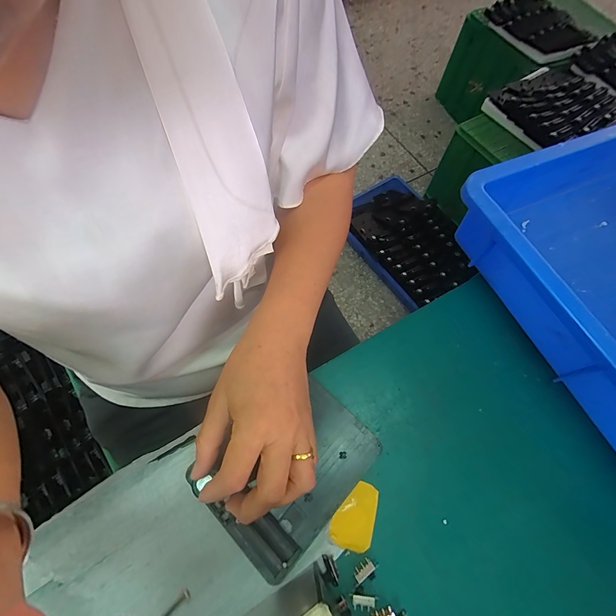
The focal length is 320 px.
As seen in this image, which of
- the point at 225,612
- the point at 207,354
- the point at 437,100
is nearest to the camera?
the point at 225,612

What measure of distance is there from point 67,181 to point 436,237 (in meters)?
1.199

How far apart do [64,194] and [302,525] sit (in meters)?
0.277

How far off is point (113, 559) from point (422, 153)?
5.915ft

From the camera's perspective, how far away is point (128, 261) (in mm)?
195

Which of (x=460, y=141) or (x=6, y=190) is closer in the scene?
(x=6, y=190)

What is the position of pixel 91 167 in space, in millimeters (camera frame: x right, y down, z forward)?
(-114, -74, 167)

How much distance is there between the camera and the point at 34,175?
159 millimetres

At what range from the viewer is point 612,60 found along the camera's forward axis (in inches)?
52.32

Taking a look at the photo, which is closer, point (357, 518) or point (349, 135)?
point (357, 518)

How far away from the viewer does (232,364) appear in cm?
24.7

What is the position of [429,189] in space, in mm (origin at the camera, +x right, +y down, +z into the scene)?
(524, -510, 1364)

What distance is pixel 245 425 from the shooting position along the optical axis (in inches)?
8.37

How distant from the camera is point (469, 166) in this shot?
3.692 feet

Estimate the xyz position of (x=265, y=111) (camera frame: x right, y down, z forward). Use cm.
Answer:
(-2.8, -12.9, 20.9)

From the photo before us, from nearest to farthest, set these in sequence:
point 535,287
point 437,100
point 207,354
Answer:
1. point 535,287
2. point 207,354
3. point 437,100

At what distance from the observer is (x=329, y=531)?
9.89 inches

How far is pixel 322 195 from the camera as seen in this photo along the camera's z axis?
1.053ft

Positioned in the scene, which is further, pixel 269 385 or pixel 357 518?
pixel 357 518

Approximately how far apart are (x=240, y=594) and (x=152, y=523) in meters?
0.085

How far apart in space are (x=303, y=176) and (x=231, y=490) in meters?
0.265

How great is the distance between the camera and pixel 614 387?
243mm

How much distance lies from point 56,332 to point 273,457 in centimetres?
17.5
